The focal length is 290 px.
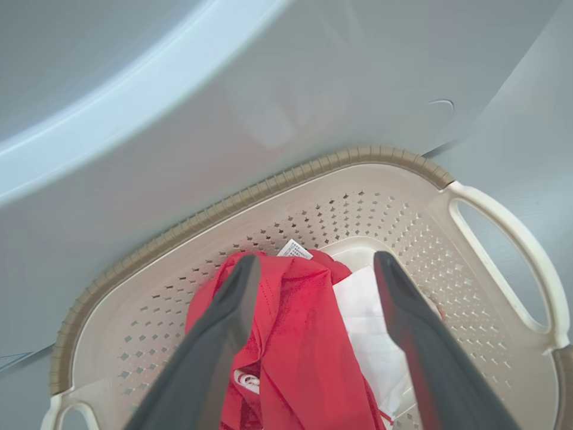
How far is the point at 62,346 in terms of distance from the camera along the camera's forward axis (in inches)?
7.00

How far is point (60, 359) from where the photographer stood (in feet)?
0.579

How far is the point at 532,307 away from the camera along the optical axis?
0.294 meters

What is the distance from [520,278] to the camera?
0.304 meters

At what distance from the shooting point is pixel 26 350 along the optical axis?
224mm

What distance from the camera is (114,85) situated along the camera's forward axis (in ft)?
0.419
